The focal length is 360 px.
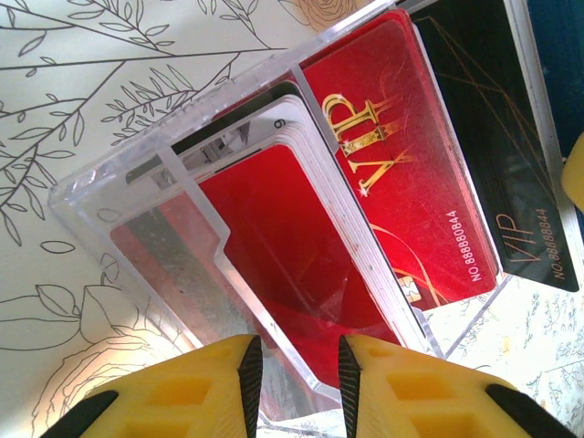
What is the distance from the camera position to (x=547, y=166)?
85 mm

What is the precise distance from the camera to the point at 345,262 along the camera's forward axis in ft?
0.283

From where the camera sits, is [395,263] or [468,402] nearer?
[468,402]

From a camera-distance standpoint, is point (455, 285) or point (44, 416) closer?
point (44, 416)

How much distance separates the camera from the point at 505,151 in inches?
3.52

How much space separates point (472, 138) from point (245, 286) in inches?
2.77

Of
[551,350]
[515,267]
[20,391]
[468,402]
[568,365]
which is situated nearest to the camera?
[468,402]

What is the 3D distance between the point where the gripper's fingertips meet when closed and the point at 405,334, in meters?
0.030

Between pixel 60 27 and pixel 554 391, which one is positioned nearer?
pixel 60 27

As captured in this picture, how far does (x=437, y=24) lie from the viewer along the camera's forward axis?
8.0 cm

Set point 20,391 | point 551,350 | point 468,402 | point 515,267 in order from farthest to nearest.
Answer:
point 551,350
point 515,267
point 20,391
point 468,402

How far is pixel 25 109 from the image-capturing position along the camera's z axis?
0.291 feet

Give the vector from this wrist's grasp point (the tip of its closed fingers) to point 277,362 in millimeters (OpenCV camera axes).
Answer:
(-7, 7, 9)

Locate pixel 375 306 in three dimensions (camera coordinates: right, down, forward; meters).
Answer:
(0.021, 0.023, 0.092)

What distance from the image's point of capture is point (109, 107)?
3.95 inches

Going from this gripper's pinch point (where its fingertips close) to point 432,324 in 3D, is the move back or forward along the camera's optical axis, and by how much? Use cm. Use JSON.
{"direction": "forward", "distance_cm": 10.8}

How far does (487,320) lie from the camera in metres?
0.245

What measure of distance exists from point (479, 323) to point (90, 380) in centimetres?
23.0

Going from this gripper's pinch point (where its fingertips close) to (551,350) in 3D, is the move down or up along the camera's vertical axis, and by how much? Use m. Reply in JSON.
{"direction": "down", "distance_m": 0.087}

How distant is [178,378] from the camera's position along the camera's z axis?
0.070 m

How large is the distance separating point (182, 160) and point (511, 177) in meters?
0.084

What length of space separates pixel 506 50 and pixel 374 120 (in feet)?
0.104

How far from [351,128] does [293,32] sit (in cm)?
7.2

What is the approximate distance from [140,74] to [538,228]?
0.402 feet

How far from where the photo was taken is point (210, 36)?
4.69 inches

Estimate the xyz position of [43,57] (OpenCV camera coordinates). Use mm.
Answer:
(-65, -42, 91)

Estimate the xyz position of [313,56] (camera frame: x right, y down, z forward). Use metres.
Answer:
(0.004, -0.039, 0.085)
